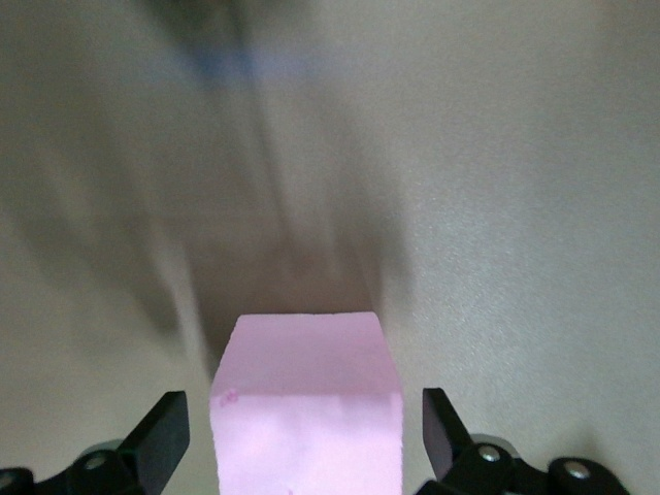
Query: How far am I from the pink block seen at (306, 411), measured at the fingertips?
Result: 3.8 centimeters
